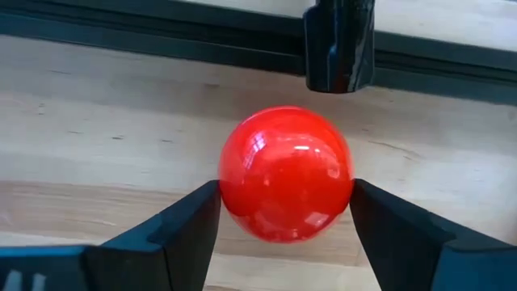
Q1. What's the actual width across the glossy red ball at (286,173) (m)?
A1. 0.05 m

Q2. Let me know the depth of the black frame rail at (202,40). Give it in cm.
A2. 10 cm

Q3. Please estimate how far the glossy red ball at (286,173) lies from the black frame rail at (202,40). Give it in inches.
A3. 2 in

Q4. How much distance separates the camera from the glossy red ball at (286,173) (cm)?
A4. 9 cm

